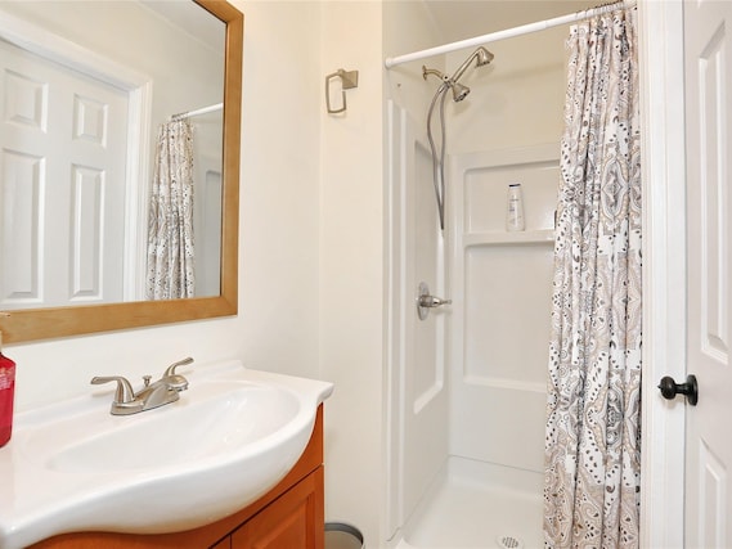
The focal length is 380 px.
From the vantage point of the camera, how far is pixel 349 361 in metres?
1.47

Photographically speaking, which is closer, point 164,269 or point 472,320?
point 164,269

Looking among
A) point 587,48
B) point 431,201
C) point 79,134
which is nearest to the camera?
point 79,134

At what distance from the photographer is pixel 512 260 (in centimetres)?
211

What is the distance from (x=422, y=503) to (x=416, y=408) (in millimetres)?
492

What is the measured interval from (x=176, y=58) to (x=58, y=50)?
0.29 meters

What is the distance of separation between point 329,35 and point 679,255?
4.59 feet

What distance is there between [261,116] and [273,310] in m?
0.64

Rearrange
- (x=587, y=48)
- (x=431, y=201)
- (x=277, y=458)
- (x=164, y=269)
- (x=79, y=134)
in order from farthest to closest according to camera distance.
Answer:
(x=431, y=201), (x=587, y=48), (x=164, y=269), (x=79, y=134), (x=277, y=458)

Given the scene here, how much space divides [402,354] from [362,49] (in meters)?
1.20

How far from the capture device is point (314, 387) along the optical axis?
36.1 inches

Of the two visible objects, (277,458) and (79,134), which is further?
(79,134)

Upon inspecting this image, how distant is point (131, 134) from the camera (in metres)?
0.89

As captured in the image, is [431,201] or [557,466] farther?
[431,201]

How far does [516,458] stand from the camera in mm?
2042

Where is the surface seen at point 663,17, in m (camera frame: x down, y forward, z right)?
(-0.65, 0.98, 0.75)

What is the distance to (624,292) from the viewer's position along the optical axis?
3.68ft

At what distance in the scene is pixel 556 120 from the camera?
202 centimetres

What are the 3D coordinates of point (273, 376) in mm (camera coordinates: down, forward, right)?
(272, 1022, -249)

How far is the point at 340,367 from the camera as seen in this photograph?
58.4 inches

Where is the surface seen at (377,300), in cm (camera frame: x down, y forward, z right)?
(10, 142, 4)

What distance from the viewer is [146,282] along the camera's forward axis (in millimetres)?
909

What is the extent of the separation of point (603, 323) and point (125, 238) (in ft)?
4.28
